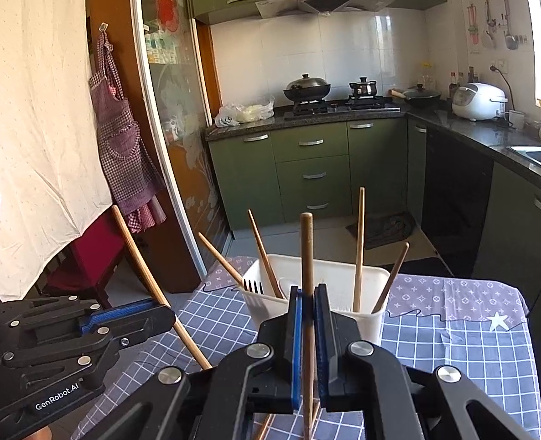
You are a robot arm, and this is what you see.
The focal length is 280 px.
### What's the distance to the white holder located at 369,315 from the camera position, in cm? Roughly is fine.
21

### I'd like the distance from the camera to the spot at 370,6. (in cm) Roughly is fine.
153

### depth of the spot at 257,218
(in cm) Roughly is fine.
200

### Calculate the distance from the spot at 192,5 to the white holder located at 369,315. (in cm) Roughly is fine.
205

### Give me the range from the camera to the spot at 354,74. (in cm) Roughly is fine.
193

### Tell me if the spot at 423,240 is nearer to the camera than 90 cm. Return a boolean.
false

